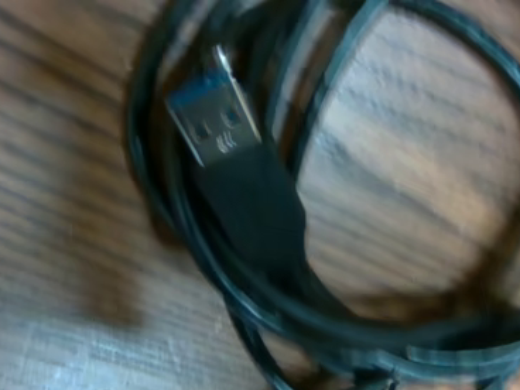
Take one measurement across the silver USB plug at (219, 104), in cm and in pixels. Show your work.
Real size: about 1.3 cm
Edges: (179, 125), (243, 92)
Size in pixels = sqrt((243 - 179)^2 + (125 - 92)^2) = 72 px
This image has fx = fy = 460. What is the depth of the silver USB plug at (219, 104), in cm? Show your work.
Depth = focal length * real size / size in pixels = 460 * 1.3 / 72 = 8.3 cm
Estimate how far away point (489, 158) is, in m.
0.122
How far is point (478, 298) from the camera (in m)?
0.134
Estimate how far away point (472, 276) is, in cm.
13.1
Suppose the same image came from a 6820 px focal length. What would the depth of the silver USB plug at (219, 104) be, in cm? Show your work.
Depth = focal length * real size / size in pixels = 6820 * 1.3 / 72 = 123.1 cm
